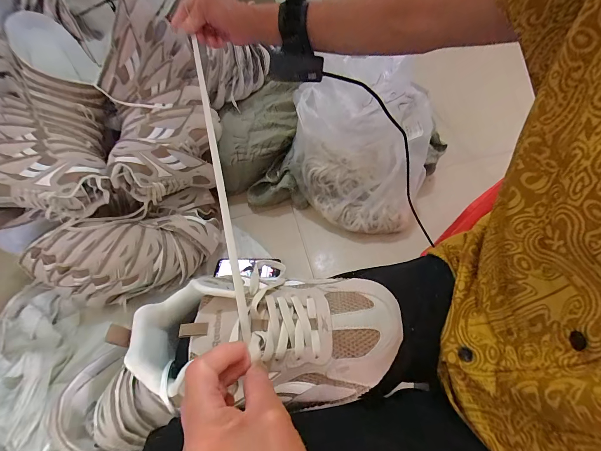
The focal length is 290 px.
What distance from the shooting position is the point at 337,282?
1.033ft

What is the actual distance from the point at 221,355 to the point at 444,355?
21.8 cm

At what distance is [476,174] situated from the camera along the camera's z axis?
39.14 inches

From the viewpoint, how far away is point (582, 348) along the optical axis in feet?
0.623

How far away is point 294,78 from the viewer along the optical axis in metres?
0.396

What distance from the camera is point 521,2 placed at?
0.218 m

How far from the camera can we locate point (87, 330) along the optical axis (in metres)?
0.697

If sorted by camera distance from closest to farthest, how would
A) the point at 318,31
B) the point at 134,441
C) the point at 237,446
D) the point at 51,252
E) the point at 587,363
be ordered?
the point at 237,446, the point at 587,363, the point at 318,31, the point at 134,441, the point at 51,252

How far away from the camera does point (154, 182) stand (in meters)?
0.645

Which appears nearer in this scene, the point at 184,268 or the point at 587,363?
the point at 587,363

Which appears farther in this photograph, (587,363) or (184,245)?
(184,245)

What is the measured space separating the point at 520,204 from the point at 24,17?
1068 mm

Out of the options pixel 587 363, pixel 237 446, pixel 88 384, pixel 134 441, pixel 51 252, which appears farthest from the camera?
pixel 51 252

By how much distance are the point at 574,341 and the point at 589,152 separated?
0.124 m

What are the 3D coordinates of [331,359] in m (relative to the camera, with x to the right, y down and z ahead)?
(0.028, 0.119, 0.258)

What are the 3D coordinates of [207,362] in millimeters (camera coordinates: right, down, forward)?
(-60, 89, 189)

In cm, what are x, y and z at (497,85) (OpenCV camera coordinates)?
(62.4, -44.1, 91.9)

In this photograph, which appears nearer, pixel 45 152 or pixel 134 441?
pixel 134 441

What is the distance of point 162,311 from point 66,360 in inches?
21.88

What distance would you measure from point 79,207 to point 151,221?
149mm

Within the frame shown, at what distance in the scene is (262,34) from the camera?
1.414 ft

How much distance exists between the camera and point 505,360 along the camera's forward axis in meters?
0.247

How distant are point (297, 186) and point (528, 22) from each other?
2.151 ft
